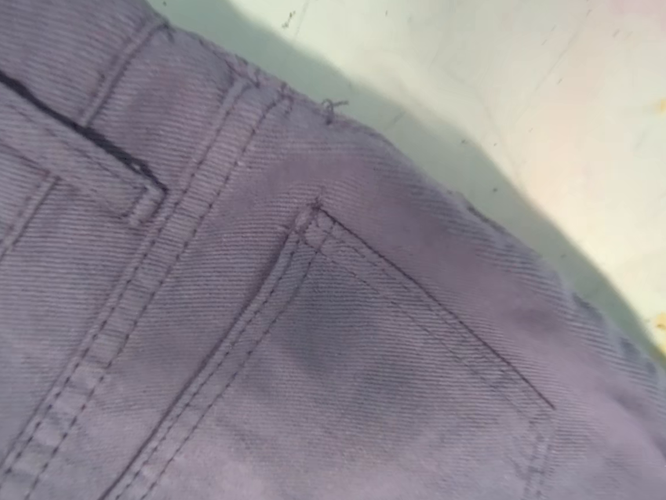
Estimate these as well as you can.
1. How far away does the back pocket at x=403, y=372 sit from the point where this was shot?
A. 0.241 m
B. 0.453 m
C. 0.129 m
C
2. How far away does pixel x=20, y=459 sit from the point where this was shot?
A. 0.107 m
B. 0.069 m
A
3. How far away does pixel x=131, y=189 sit from the point where this was shot?
A. 0.030 m
B. 0.104 m
C. 0.056 m
B
4. How far away does pixel x=29, y=10 sit from the point where this was shot?
A. 0.172 m
B. 0.480 m
C. 0.103 m
D. 0.287 m
C
5. How far away does pixel x=32, y=2 sit from the point where this was shot?
A. 0.027 m
B. 0.053 m
C. 0.014 m
D. 0.103 m
D
6. How far away does pixel x=218, y=312 sit from the point where this was shot?
A. 0.115 m
B. 0.081 m
C. 0.165 m
D. 0.236 m
A
7. What's the camera depth reading for pixel x=648, y=174?
A. 0.275 m
B. 0.153 m
B
